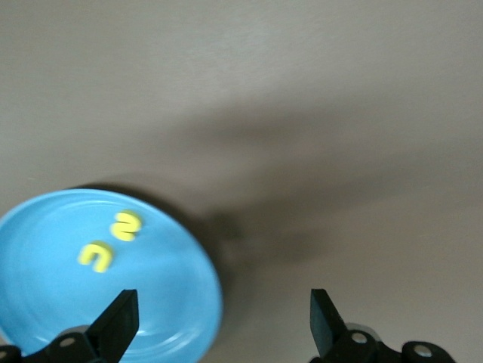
Left of the end effector or right of it, where's the blue plate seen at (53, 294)?
[a] right [b] left
b
Determine if the end effector, advanced 0.05 m along its pointing direction, would still be short of the blue plate.
[a] No [b] Yes
b
